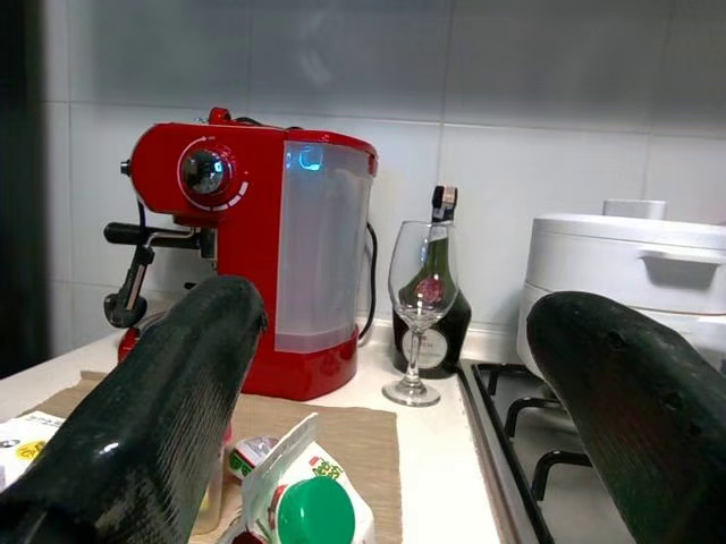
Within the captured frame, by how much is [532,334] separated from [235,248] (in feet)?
1.309

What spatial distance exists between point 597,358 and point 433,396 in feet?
1.449

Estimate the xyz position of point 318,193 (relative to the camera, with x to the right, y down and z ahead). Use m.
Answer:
(-0.046, -0.072, 0.454)

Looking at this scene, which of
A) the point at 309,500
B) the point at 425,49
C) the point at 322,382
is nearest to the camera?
the point at 309,500

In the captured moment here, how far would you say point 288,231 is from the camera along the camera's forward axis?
45.4 cm

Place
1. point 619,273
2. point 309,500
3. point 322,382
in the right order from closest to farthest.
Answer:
point 309,500 < point 619,273 < point 322,382

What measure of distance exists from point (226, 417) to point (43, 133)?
2.580ft

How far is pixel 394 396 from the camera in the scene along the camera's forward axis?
0.489 m

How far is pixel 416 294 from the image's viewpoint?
1.611 feet

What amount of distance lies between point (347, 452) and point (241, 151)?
297 mm

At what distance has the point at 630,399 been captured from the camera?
70 mm

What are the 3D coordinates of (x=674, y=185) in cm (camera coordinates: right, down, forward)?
(42.6, -10.9, 62.0)

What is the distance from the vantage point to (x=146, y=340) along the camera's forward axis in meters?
0.068

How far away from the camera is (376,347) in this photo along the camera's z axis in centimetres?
63.1

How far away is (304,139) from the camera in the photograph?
0.442m

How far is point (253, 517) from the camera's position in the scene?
0.502ft

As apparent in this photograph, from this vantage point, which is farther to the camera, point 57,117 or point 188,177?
point 57,117

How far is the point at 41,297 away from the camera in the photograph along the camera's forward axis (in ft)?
2.319

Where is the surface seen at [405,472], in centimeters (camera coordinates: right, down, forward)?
(3.3, 16.5, 36.0)

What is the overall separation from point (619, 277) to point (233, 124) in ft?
1.382

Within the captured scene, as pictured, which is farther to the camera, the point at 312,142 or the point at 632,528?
the point at 312,142

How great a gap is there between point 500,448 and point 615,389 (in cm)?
34.6

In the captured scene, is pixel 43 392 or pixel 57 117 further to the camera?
pixel 57 117
